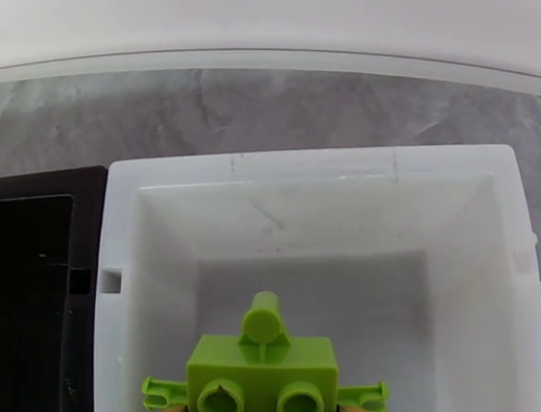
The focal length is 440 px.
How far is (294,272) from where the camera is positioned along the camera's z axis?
0.179 m

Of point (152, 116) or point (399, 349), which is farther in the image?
point (152, 116)

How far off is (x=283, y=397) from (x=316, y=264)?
0.105 meters

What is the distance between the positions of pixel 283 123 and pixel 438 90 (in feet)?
0.279

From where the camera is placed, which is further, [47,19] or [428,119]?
[47,19]

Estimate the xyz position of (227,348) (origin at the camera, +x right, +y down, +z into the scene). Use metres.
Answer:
(-0.008, 0.029, 0.085)

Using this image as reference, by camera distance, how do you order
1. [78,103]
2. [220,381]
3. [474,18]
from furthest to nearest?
[78,103]
[474,18]
[220,381]

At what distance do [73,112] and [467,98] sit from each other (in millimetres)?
217

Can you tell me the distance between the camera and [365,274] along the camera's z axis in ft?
0.578

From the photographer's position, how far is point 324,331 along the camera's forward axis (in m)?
0.171

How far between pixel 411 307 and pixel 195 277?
0.090 m

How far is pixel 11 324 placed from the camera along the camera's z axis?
183 millimetres

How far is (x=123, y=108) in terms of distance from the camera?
224mm

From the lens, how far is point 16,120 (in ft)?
0.754

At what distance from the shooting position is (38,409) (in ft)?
0.549

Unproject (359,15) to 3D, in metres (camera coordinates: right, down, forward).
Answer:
(0.049, -0.103, 0.218)

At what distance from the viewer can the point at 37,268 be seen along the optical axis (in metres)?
0.192

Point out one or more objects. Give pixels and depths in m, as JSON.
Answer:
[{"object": "bright green lego", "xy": [263, 408], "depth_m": 0.078}]
